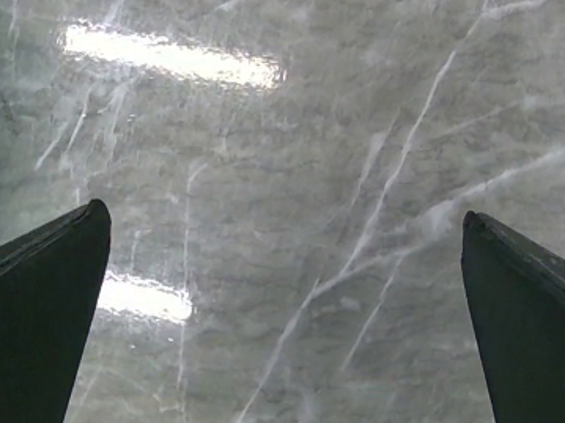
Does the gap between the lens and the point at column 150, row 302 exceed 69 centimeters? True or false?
False.
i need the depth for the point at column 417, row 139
Approximately 27.2 centimeters.
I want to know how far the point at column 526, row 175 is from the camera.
Approximately 27.5 centimeters.
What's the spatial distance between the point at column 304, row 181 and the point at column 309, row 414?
Approximately 10.5 centimeters.
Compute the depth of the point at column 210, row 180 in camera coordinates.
Approximately 27.2 centimeters.
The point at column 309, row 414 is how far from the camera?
Approximately 28.6 centimeters.
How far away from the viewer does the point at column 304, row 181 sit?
Approximately 27.3 centimeters.
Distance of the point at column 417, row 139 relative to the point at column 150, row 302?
Approximately 13.9 centimeters.
